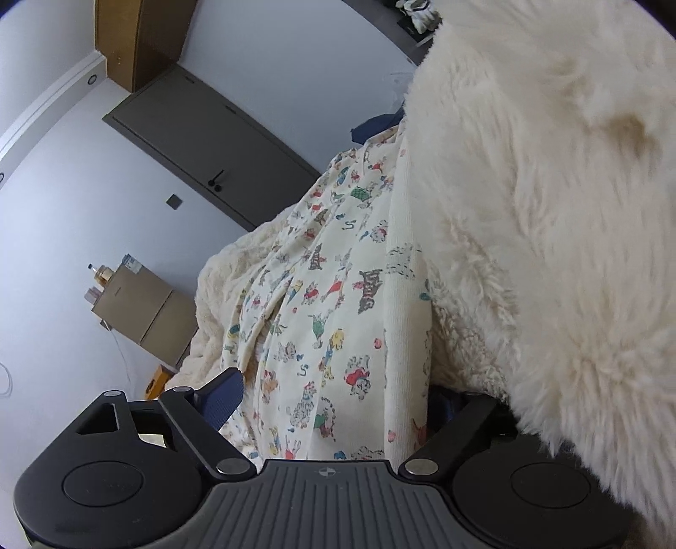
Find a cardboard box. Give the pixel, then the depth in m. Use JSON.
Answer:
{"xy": [144, 308], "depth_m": 1.526}

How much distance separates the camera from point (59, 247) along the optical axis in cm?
153.4

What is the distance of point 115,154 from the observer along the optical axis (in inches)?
67.90

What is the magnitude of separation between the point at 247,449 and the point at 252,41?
7.538 ft

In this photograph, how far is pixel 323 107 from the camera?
1888 millimetres

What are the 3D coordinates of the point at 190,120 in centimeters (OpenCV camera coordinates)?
(-105.4, -138.9, 198.3)

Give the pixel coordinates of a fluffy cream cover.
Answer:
(228,275)

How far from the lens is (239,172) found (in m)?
2.182

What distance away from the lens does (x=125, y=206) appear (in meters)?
1.788

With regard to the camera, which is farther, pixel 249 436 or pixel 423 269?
pixel 249 436

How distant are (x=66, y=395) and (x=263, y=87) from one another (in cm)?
257.9

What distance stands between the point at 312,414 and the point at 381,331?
0.230ft

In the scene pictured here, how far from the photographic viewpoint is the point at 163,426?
0.260 ft

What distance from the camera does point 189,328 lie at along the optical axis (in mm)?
1658

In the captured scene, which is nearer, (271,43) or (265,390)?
(265,390)

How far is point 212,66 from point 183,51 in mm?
342

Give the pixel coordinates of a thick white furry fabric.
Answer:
[549, 211]

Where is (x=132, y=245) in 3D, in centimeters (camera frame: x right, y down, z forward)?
(-131.3, -36.9, 182.1)

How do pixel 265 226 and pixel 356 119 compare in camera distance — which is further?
pixel 356 119

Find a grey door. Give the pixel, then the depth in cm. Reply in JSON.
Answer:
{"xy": [211, 152], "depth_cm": 207.4}

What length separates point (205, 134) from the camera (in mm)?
2046
